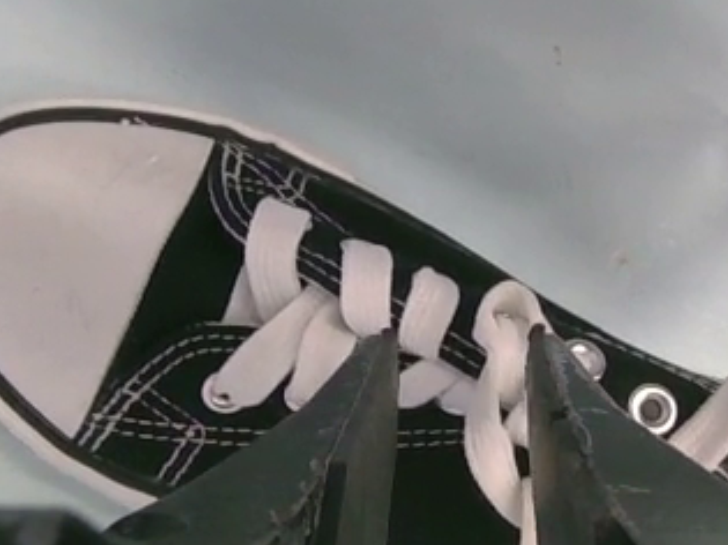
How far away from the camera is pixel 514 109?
0.246 metres

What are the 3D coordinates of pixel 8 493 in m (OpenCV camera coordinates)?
(-0.085, 0.053, 0.230)

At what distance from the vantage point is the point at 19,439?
20.8 centimetres

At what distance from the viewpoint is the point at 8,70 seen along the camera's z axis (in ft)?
0.785

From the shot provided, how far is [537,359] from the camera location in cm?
13.3

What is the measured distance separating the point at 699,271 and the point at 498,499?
0.108 m

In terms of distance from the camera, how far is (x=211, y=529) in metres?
0.075

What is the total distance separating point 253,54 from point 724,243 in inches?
5.52

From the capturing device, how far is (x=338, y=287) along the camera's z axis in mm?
180

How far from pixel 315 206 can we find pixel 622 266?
92mm

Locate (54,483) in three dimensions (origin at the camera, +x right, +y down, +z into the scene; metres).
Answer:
(-0.075, 0.051, 0.230)

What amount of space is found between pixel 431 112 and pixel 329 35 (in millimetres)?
34

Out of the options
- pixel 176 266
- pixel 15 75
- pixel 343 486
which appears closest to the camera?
pixel 343 486

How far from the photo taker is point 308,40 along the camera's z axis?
244 millimetres

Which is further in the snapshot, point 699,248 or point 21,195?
point 699,248

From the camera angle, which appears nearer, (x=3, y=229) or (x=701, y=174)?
(x=3, y=229)

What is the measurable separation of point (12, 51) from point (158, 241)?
0.084 meters

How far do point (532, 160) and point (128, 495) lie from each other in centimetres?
13.2

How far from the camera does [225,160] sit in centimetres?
19.8

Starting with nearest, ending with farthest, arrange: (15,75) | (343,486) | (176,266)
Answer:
(343,486), (176,266), (15,75)

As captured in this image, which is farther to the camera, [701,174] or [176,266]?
[701,174]

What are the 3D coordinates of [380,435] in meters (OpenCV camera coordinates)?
(0.002, 0.021, 0.116)

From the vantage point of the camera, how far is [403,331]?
178 mm
